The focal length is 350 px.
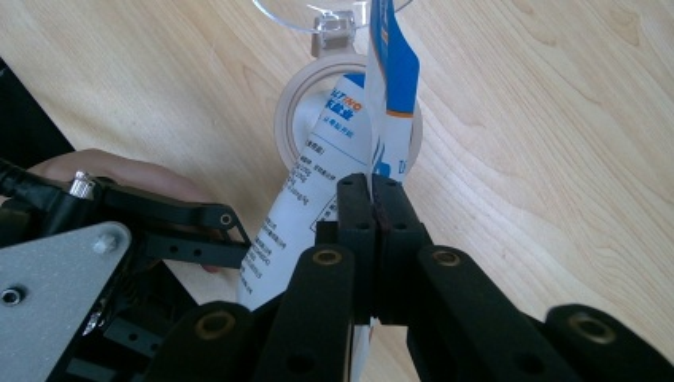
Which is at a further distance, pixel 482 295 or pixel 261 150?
pixel 261 150

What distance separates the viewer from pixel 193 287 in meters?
0.265

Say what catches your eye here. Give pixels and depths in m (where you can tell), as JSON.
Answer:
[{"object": "clear glass", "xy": [318, 11]}, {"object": "pouch", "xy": [350, 152]}, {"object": "tape roll", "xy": [298, 104], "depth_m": 0.182}]

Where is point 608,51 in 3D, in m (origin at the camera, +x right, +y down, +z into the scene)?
(0.234, -0.120, 0.296)

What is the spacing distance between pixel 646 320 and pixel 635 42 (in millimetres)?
239

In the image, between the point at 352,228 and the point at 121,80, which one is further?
the point at 121,80

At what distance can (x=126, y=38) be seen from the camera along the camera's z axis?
263mm

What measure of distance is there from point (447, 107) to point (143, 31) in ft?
0.808

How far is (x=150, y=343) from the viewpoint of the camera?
15.2cm

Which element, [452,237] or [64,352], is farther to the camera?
[452,237]

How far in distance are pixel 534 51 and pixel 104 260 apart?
33.3 cm

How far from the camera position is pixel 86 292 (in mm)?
97

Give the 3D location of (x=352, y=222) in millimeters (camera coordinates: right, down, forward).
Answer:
(4, 8, 84)

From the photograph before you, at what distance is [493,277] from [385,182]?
218 millimetres

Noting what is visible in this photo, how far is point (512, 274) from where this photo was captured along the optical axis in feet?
0.932

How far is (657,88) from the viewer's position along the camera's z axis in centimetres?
29.8

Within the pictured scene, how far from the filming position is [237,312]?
6.0cm

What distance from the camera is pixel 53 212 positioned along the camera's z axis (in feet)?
0.355
